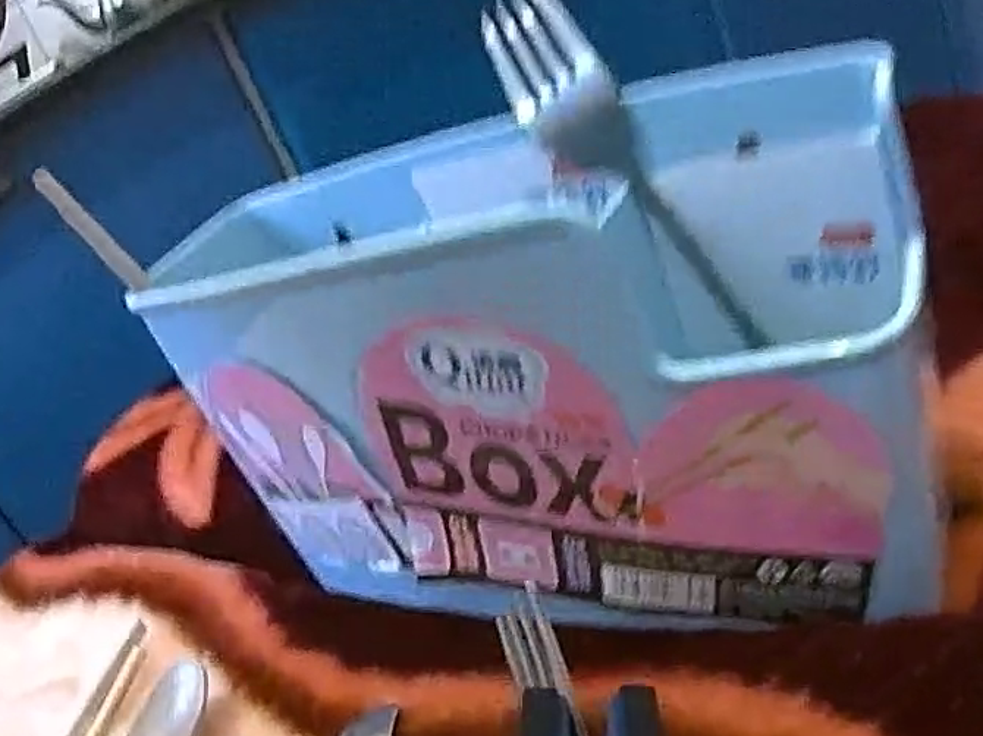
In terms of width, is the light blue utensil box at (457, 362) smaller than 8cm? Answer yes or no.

No

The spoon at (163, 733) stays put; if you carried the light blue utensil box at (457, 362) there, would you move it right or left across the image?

Left

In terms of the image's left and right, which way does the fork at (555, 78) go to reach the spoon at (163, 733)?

Left

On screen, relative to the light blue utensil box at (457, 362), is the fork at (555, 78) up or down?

Up

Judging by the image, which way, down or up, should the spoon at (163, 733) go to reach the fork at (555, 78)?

Up

